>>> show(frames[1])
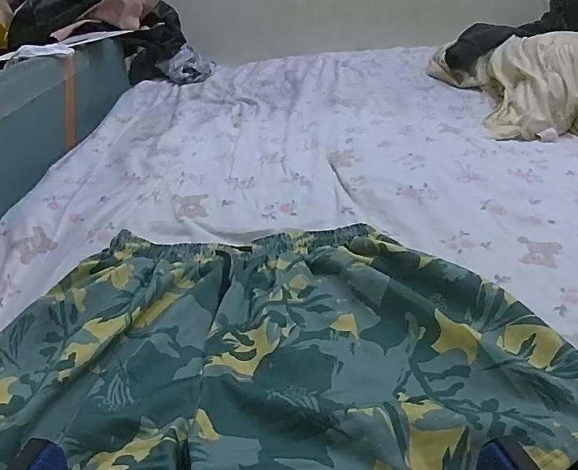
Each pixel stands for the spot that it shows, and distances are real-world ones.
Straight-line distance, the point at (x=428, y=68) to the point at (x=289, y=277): 1.018 m.
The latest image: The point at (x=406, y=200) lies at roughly 0.600 m from the camera.
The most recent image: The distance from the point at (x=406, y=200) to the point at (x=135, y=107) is 0.781 m.
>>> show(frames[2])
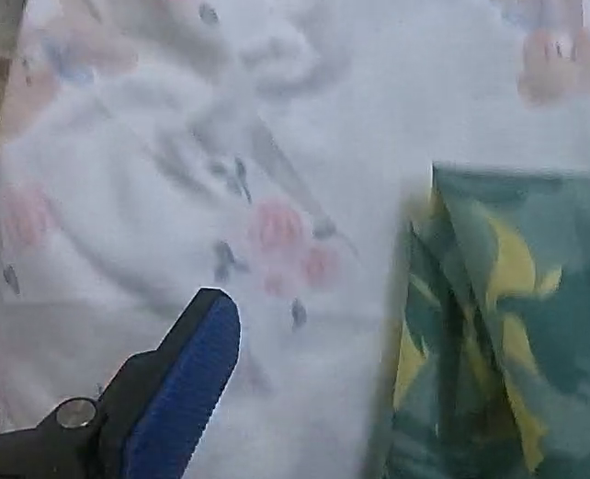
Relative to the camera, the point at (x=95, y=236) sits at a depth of 0.176 m.
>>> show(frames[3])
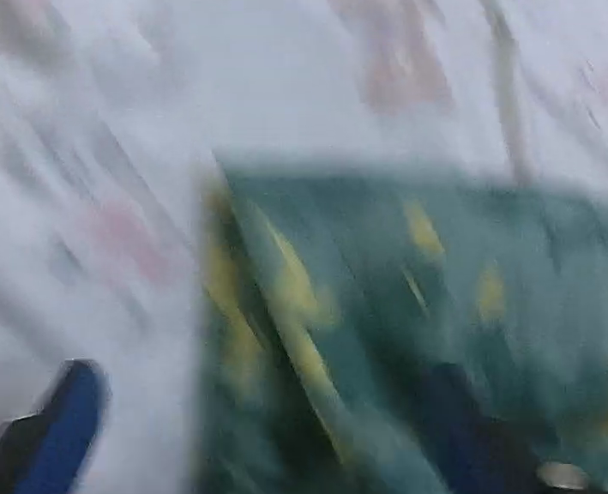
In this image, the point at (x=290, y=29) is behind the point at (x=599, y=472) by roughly 0.033 m.
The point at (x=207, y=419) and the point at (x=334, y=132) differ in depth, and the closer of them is the point at (x=207, y=419).
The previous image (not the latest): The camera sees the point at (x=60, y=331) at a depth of 0.173 m.
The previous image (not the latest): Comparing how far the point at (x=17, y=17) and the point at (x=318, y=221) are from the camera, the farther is the point at (x=17, y=17).
